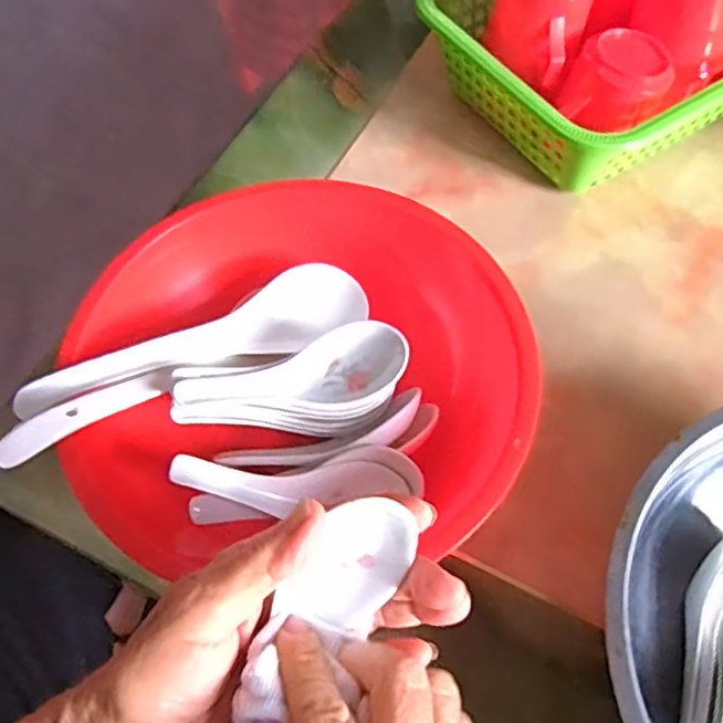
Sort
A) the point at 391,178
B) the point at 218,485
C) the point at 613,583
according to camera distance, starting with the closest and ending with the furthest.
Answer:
the point at 613,583 → the point at 218,485 → the point at 391,178

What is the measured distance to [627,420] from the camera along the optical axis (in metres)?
0.428

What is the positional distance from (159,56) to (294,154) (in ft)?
3.462

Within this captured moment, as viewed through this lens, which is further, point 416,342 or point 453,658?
point 416,342

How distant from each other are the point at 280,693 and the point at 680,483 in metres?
0.233

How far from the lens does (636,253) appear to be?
1.623ft

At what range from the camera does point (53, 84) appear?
125.5 centimetres

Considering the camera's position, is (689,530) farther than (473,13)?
No

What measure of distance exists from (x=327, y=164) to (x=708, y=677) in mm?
421

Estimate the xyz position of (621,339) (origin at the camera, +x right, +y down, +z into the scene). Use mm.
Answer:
(174, -14, 460)

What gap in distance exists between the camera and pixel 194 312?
42.5cm

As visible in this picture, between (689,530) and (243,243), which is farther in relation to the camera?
(243,243)

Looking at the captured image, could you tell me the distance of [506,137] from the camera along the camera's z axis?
0.540m

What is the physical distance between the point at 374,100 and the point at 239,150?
124mm

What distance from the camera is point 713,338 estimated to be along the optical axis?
1.503 ft

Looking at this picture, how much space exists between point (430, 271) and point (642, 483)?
167 millimetres

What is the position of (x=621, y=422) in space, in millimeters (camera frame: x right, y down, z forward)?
(162, 38, 428)

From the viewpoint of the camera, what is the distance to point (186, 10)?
1.498 m

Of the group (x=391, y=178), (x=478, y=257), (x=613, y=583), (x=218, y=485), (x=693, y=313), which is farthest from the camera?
(x=391, y=178)

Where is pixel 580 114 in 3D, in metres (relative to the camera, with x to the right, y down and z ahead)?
(0.153, -0.173, 0.483)

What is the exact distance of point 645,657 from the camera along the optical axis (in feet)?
1.121

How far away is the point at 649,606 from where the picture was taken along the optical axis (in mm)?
356

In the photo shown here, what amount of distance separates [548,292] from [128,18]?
51.01 inches
